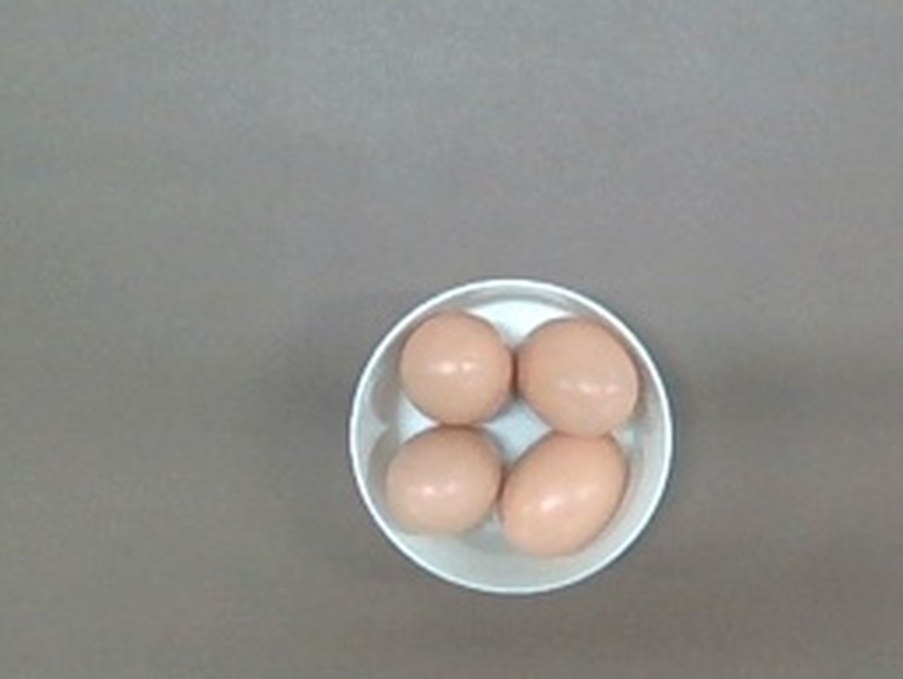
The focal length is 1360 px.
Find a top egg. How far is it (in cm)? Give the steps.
Location: (449, 355)
Opposite edges: (400, 367), (512, 367)
Size in the image = 512 - 400 = 112 px
Actual size ≈ 4.1 cm
Distance = focal length · actual size / size in the image = 1360 · 4.1 / 112 = 49.8 cm
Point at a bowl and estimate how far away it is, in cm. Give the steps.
Location: (474, 561)
Opposite edges: (351, 437), (670, 437)
Size in the image = 670 - 351 = 319 px
Actual size ≈ 12.0 cm
Distance = focal length · actual size / size in the image = 1360 · 12.0 / 319 = 51.2 cm
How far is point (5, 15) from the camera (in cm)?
51.6
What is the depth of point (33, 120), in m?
0.523
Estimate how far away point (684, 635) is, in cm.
56.6
